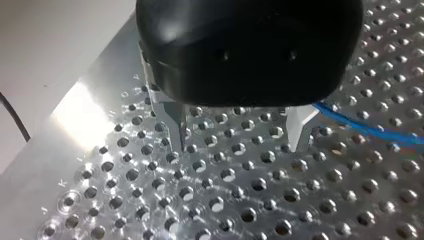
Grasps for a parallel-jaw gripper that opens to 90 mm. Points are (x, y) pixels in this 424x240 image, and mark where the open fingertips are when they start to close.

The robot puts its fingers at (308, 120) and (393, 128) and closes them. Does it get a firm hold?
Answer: Yes

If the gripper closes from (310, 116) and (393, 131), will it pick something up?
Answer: Yes

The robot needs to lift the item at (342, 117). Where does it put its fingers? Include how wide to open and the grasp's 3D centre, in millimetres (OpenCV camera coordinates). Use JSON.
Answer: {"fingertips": [[310, 111], [395, 139]], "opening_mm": 53, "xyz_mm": [88, -3, 198]}

